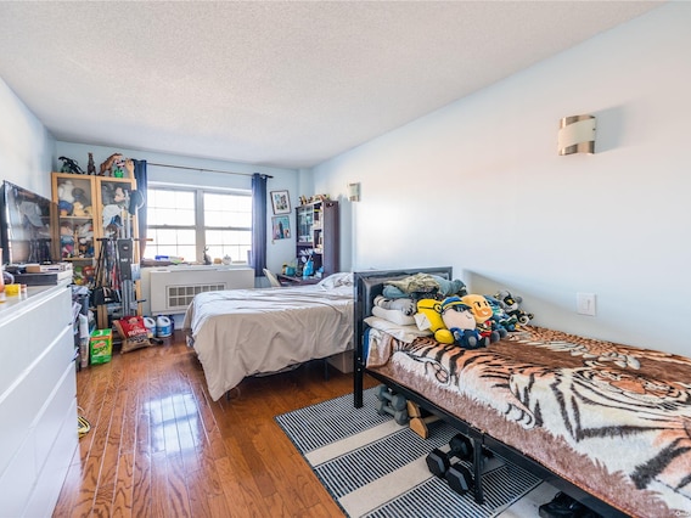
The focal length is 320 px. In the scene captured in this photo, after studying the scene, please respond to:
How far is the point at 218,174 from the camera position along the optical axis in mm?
4511

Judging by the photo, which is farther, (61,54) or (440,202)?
(440,202)

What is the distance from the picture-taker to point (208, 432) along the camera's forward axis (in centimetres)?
190

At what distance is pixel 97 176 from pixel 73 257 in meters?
0.95

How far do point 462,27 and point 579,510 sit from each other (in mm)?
2341

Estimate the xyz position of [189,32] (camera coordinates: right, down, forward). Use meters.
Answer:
(-0.88, -1.27, 1.73)

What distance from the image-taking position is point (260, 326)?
236 cm

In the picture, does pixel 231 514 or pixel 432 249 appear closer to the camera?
pixel 231 514

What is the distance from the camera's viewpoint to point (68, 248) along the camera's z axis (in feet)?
11.1

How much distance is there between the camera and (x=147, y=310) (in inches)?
160

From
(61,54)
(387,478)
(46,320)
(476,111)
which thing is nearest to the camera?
(46,320)

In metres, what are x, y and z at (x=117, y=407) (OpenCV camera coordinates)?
(-1.60, 1.04, 2.14)

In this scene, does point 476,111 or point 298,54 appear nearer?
point 298,54

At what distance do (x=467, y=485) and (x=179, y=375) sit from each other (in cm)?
236

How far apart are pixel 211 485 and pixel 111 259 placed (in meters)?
2.97

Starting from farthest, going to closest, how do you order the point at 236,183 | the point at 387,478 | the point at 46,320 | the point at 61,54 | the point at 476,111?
the point at 236,183
the point at 476,111
the point at 61,54
the point at 387,478
the point at 46,320

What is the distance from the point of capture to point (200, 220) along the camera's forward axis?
4585 millimetres

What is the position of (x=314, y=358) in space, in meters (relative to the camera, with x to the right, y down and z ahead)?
(-0.26, 0.80, 2.54)

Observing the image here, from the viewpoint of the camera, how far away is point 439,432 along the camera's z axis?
197cm

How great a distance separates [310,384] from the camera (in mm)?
2611

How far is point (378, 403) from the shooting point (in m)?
2.26

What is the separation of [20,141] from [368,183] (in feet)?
10.5

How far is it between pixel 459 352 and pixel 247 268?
370cm
